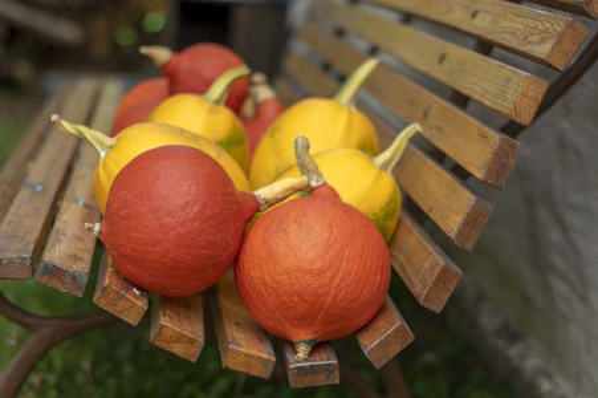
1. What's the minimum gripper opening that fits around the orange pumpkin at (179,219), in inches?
approx. 6.4 inches
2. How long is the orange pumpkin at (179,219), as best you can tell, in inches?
approx. 9.2 inches
